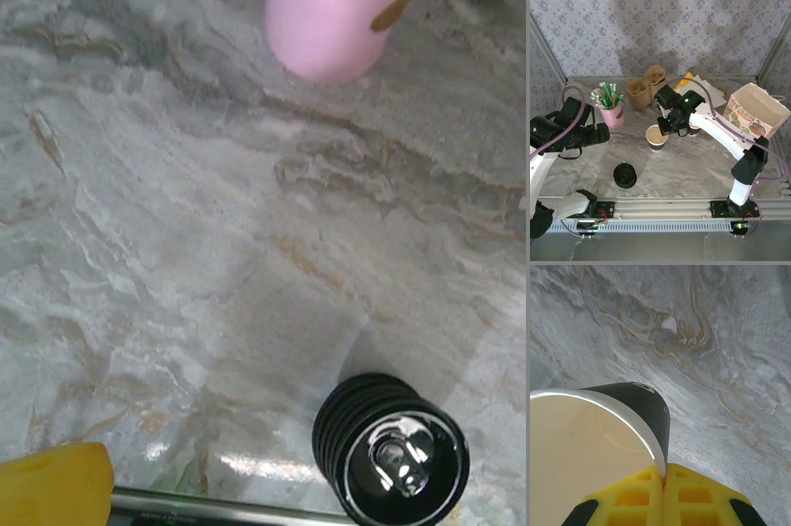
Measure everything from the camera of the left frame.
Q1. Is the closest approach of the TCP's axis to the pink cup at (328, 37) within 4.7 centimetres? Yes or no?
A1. no

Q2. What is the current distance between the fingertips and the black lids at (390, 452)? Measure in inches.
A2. roughly 9.4 inches

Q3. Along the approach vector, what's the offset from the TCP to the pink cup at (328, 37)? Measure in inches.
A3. roughly 12.0 inches

